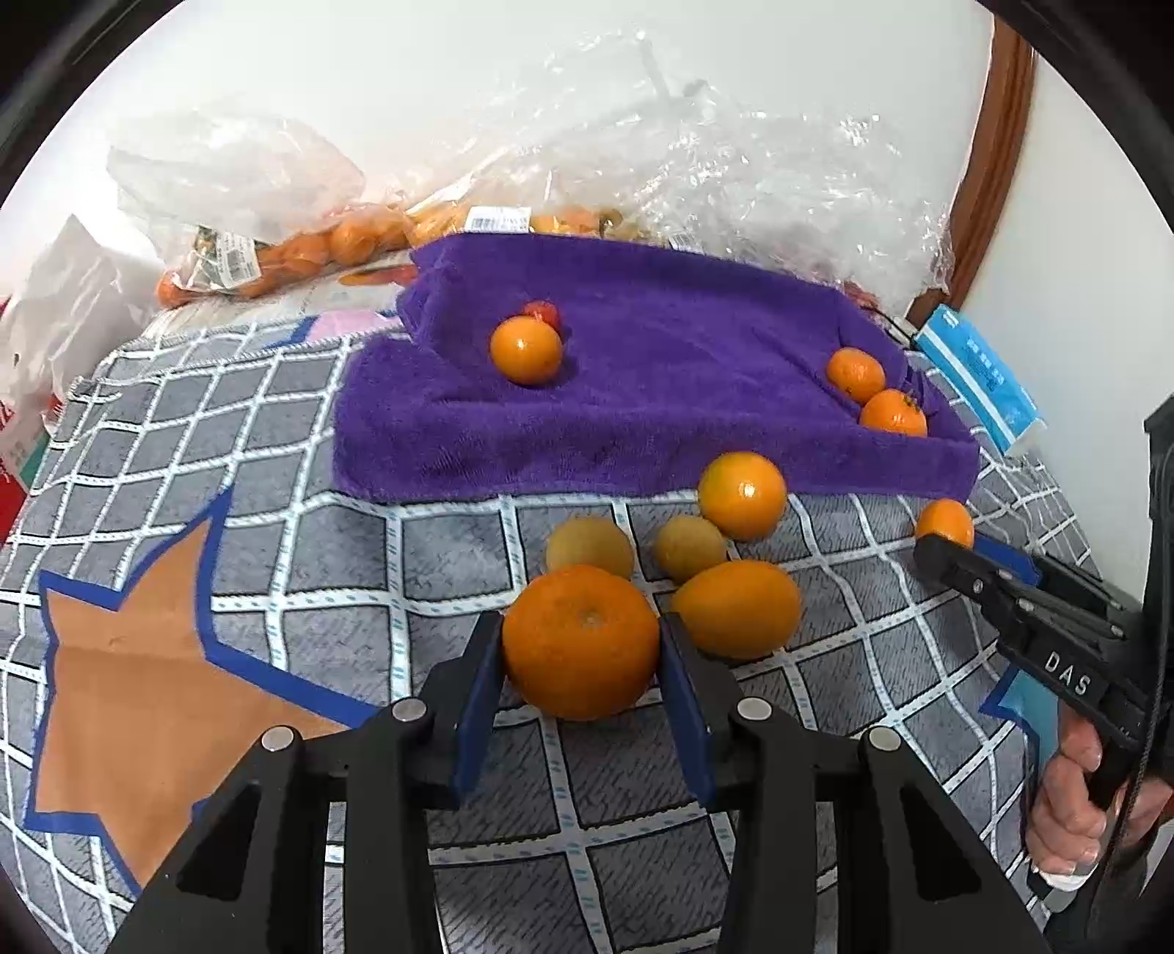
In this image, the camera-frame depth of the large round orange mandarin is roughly 10 cm.
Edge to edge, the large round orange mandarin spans 4 cm.
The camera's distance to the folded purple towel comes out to 23 cm.
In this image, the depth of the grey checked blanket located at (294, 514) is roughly 14 cm.
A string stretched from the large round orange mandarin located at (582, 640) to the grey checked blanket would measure 12 cm.
